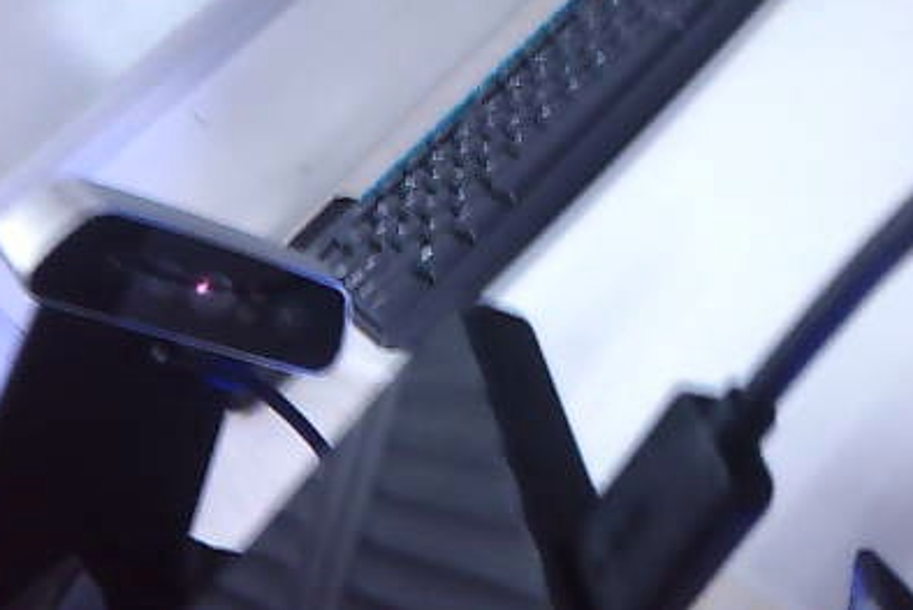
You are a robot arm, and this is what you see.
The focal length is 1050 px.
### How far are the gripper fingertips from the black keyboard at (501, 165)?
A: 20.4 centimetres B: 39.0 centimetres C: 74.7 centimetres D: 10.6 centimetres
B

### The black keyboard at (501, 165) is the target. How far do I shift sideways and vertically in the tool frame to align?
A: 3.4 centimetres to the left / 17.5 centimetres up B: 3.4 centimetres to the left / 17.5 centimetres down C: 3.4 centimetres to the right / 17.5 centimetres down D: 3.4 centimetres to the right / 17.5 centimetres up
B

